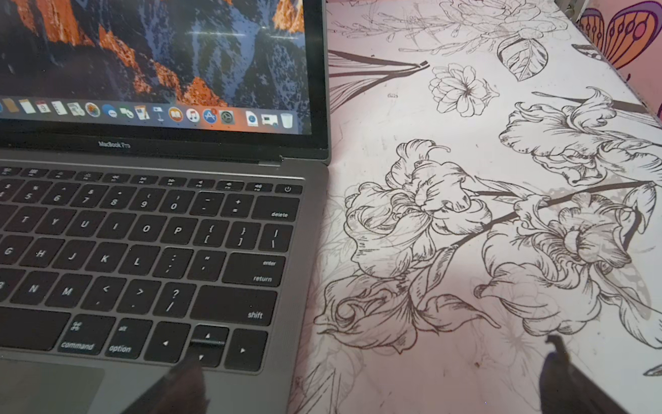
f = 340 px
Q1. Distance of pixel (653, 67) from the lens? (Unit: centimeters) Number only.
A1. 27.1

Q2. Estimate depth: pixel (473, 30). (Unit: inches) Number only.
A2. 12.2

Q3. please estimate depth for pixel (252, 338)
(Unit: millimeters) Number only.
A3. 175

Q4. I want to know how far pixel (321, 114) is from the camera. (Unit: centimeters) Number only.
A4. 21.3

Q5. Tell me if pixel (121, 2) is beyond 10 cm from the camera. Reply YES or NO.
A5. YES

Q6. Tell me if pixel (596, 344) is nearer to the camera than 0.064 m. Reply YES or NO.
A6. NO

